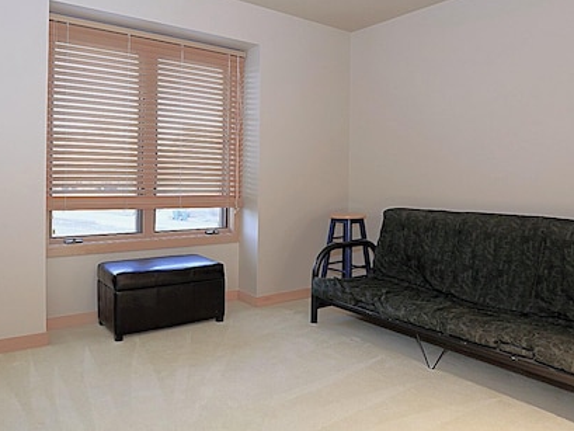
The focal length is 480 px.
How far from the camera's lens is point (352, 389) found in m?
2.66

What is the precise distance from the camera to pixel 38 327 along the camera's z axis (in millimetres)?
3070

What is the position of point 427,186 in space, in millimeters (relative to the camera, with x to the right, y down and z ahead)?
(1176, -257, 4202)

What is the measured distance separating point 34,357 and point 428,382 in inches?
92.1

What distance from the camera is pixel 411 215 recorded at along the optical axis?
3.84m

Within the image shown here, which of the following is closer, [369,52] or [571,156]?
[571,156]

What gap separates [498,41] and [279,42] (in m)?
1.74

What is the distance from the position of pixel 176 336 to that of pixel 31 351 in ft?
3.08

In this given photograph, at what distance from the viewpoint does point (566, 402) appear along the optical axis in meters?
2.65

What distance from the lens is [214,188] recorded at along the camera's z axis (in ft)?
13.7

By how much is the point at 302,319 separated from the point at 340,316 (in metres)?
0.33

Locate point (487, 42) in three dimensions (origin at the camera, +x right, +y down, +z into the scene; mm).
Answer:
(1498, -1307, 3720)

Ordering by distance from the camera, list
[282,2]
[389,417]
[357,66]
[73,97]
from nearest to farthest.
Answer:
[389,417] < [73,97] < [282,2] < [357,66]

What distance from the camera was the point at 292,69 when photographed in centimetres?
433

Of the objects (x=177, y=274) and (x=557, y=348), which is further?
(x=177, y=274)

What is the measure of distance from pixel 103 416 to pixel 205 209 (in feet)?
7.73

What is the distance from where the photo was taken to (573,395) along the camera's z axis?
274 centimetres

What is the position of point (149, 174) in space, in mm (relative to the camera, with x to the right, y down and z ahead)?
(-1112, -329, 3755)

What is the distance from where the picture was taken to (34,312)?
120 inches

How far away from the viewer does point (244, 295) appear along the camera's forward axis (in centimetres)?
439

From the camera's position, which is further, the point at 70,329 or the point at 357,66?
the point at 357,66

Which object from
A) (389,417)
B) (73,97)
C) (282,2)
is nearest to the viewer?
(389,417)

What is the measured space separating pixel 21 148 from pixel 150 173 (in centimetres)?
105
